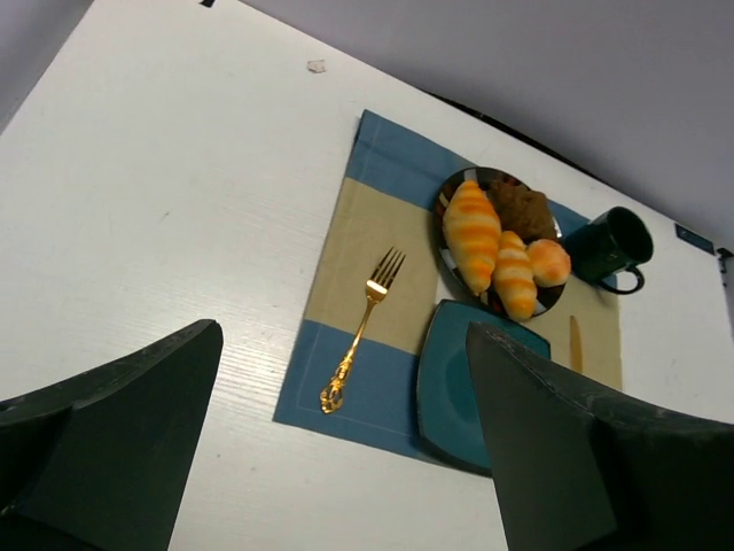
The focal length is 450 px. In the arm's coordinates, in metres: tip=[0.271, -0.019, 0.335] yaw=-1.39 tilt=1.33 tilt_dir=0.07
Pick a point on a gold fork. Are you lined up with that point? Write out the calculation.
Gold fork: pixel (381, 280)
Spot straight below the gripper: (210, 426)
Error right in the image ≈ 0.171 m
Error up in the image ≈ 0.174 m
Image right, in the arm's axes = (cos(yaw), sin(yaw)) = (cos(-1.39), sin(-1.39)) = (0.180, -0.984)
Image up, in the arm's axes = (-sin(yaw), cos(yaw)) = (0.984, 0.180)
Move = error right × image right + error up × image up = 0.171 × (0.180, -0.984) + 0.174 × (0.984, 0.180) = (0.202, -0.137) m
New position = tip + move = (0.271, -0.019) + (0.202, -0.137) = (0.473, -0.156) m
Length of the move = √(0.202² + (-0.137)²) = 0.244 m
Lined up (within 0.02 m)? 0.244 ≥ 0.02, so no
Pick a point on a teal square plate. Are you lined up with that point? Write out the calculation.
Teal square plate: pixel (450, 425)
Spot straight below the gripper: (210, 426)
Error right in the image ≈ 0.248 m
Error up in the image ≈ 0.012 m
Image right, in the arm's axes = (cos(yaw), sin(yaw)) = (cos(-1.39), sin(-1.39)) = (0.180, -0.984)
Image up, in the arm's axes = (-sin(yaw), cos(yaw)) = (0.984, 0.180)
Move = error right × image right + error up × image up = 0.248 × (0.180, -0.984) + 0.012 × (0.984, 0.180) = (0.056, -0.242) m
New position = tip + move = (0.271, -0.019) + (0.056, -0.242) = (0.327, -0.261) m
Length of the move = √(0.056² + (-0.242)²) = 0.248 m
Lined up (within 0.02 m)? 0.248 ≥ 0.02, so no
